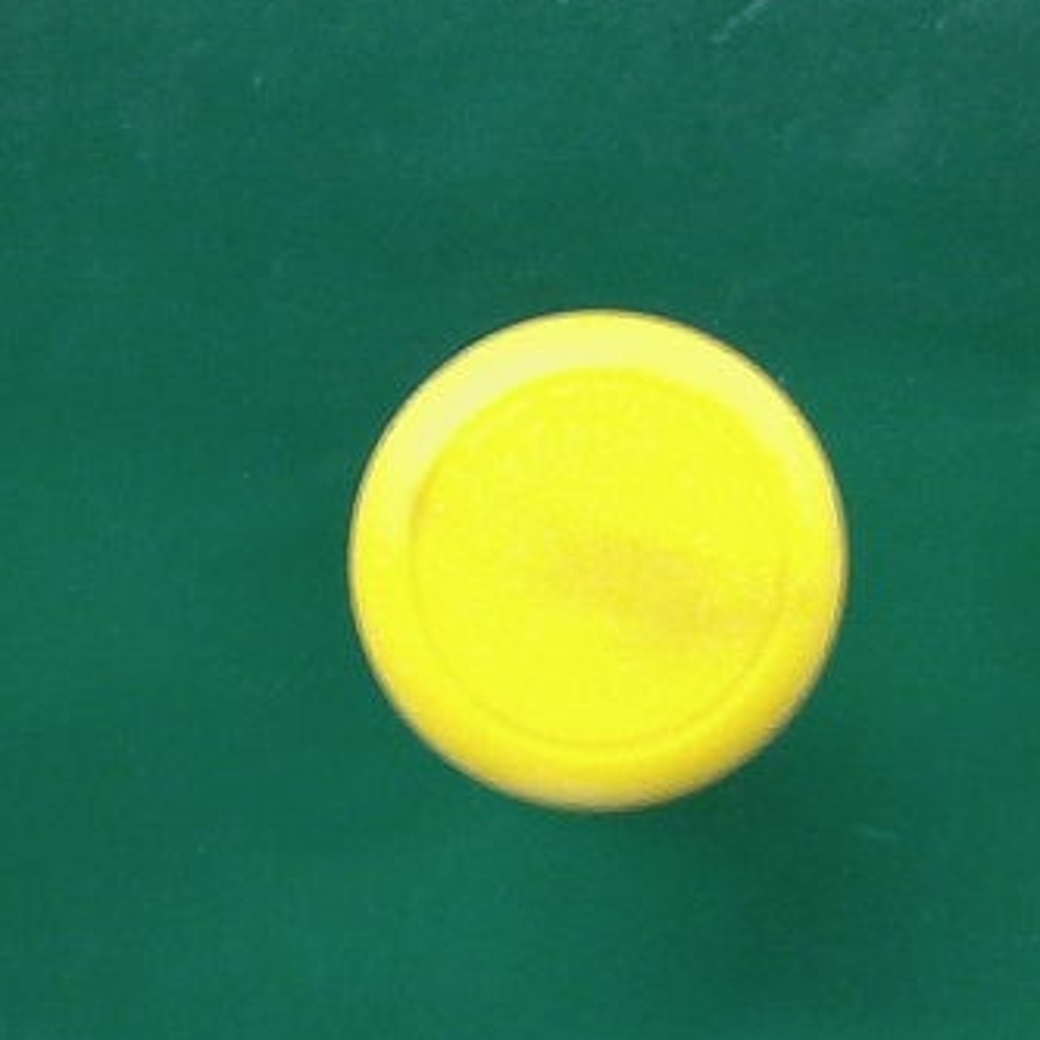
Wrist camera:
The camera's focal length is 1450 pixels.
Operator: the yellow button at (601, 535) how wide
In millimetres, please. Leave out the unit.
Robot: 48
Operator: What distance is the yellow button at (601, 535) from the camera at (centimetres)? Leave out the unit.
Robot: 13.8
